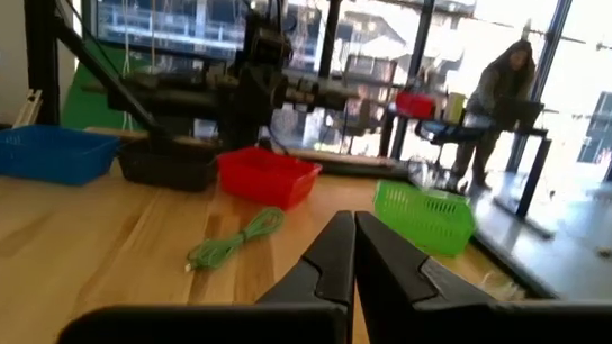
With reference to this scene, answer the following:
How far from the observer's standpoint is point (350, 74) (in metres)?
3.582

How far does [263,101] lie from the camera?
564mm

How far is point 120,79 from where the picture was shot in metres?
0.701

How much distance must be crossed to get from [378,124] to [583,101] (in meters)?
2.768

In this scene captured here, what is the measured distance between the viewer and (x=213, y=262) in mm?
422

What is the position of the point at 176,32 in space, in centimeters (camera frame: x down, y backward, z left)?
(-124.6, -324.4, 115.2)

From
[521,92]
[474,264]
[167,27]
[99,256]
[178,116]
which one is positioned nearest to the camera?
[99,256]

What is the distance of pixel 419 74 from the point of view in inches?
146.14

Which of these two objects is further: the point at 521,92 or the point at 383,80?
the point at 383,80

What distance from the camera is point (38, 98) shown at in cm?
65.7

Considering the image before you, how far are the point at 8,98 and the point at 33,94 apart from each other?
2.561 m

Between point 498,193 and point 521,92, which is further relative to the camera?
point 498,193

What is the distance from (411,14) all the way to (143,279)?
378.1cm

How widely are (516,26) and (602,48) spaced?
1.091 meters

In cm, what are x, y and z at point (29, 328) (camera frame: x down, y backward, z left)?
(12.9, -31.1, 22.7)

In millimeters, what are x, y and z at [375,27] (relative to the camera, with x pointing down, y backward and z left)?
(-1436, -3542, -689)

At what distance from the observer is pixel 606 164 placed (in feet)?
14.175

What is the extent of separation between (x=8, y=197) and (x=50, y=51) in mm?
282

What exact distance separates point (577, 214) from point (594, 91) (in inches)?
66.31

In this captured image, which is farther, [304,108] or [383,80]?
[383,80]

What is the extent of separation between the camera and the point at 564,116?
4077mm

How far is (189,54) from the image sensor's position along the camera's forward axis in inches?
130.40

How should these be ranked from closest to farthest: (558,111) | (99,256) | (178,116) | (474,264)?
1. (99,256)
2. (474,264)
3. (178,116)
4. (558,111)
